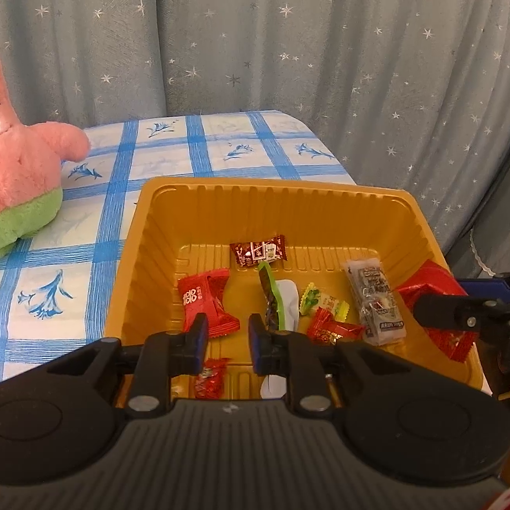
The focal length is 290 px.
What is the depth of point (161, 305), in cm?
23.5
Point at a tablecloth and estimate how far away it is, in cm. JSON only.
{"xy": [42, 275], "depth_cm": 26.6}
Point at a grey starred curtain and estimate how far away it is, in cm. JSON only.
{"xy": [277, 59], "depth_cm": 50.3}
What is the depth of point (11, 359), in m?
0.203
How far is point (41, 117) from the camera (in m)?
0.530
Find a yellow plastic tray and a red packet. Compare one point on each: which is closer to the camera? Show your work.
Yellow plastic tray: at (316, 188), depth ~ 26.1 cm
Red packet: at (204, 300), depth ~ 22.6 cm
Compare the depths: 22.6 < 26.1
Answer: red packet
